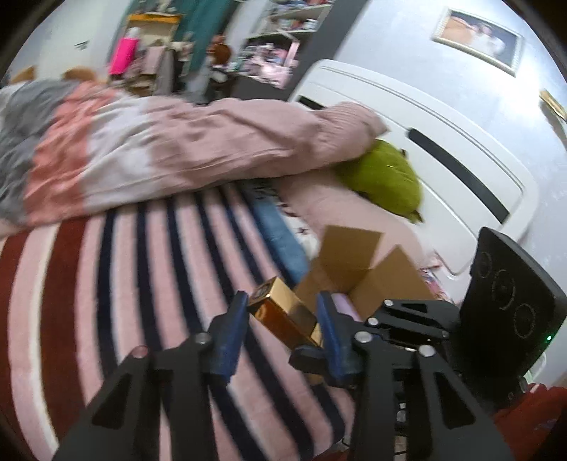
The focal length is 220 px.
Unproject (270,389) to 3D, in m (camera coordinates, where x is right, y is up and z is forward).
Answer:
(-0.017, -0.207, 0.250)

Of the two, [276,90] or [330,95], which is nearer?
[330,95]

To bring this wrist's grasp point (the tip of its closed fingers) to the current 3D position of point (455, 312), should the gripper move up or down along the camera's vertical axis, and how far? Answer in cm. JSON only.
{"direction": "down", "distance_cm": 2.0}

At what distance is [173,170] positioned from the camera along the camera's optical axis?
1.288 feet

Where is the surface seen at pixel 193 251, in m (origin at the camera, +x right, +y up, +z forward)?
(-0.163, -0.020, 0.374)

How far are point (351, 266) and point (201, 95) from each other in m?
2.432

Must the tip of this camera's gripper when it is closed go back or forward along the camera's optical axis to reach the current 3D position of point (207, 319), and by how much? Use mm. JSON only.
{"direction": "forward", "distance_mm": 164}

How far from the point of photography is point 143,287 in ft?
0.909

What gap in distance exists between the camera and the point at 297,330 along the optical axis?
11.5cm

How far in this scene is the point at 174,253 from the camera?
0.352 metres

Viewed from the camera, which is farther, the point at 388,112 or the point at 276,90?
the point at 276,90

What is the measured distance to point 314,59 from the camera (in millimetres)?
1070

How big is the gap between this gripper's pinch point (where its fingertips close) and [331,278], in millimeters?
237

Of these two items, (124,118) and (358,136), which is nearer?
(124,118)

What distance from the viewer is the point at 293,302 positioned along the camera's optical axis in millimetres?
122

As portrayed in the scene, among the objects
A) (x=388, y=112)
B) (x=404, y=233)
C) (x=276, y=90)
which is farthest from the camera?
(x=276, y=90)

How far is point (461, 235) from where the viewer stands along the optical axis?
56.9 cm

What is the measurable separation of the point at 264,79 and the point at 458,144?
126.9 cm

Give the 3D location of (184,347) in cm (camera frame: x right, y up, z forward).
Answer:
(-3.8, -4.2, 7.1)

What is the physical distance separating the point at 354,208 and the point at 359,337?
583mm

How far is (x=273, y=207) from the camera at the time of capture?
0.588 meters

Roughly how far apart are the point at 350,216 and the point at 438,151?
502 mm

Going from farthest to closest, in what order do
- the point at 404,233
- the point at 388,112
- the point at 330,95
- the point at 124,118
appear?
1. the point at 330,95
2. the point at 388,112
3. the point at 404,233
4. the point at 124,118

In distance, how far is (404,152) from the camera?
28.38 inches

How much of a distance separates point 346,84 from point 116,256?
49.35 inches

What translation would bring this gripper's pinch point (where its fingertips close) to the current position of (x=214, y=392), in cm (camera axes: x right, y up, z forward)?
(-8.7, -16.0, 8.8)

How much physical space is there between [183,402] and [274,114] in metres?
0.571
